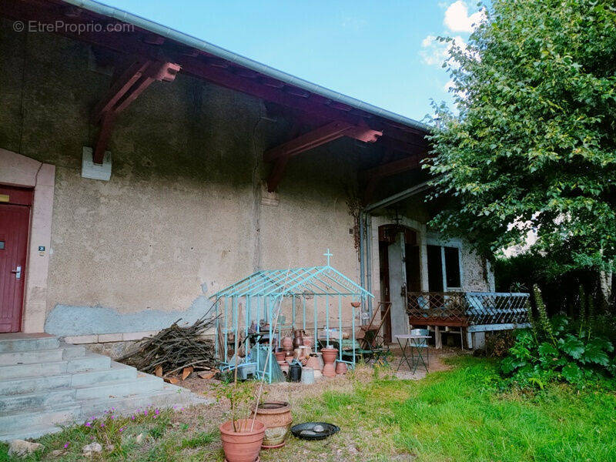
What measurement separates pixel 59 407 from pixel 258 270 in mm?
3805

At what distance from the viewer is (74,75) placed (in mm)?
5855

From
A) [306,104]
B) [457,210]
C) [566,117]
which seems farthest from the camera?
[457,210]

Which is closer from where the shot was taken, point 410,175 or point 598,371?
point 598,371

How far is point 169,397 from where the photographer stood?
14.5 feet

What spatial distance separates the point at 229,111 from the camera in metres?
7.36

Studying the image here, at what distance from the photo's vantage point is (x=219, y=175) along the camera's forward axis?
7066 mm

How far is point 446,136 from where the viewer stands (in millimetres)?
5996

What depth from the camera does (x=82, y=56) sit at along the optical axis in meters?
5.95

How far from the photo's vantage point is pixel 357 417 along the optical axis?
404 centimetres

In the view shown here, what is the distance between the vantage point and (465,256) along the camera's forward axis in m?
11.2

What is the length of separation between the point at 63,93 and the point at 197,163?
6.71 ft

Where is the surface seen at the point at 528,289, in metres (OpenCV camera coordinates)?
(6.79, 1.79, 12.99)

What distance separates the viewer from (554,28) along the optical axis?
15.6 ft

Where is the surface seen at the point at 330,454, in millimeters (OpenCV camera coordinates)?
(171, 1687, 3184)

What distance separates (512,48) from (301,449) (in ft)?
16.3

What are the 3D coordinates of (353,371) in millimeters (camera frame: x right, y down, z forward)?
(670, 2056, 6176)

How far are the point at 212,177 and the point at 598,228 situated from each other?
17.7ft

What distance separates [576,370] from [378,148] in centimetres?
590

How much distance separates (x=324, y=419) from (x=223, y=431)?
1.31m

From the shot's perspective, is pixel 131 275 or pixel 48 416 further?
pixel 131 275

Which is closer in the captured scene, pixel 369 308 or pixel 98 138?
pixel 98 138

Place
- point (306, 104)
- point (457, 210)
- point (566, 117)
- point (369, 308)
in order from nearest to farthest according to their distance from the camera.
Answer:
point (566, 117) < point (306, 104) < point (457, 210) < point (369, 308)
